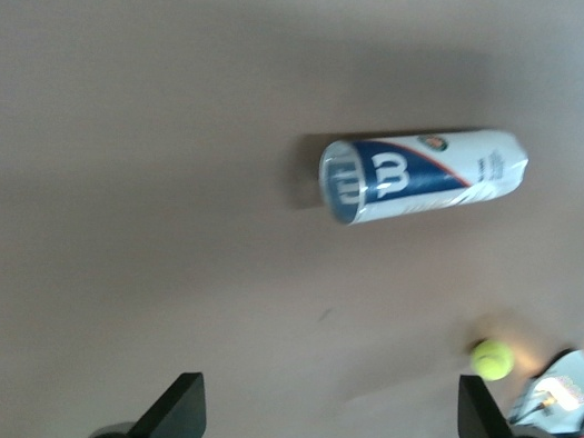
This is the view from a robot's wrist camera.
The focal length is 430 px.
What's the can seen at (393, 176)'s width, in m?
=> 0.073m
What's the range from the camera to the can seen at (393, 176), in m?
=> 0.373m
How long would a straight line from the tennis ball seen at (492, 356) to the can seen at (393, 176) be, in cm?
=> 48.1cm
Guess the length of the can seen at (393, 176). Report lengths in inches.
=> 8.5in
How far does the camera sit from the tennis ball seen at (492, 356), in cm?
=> 72.9cm
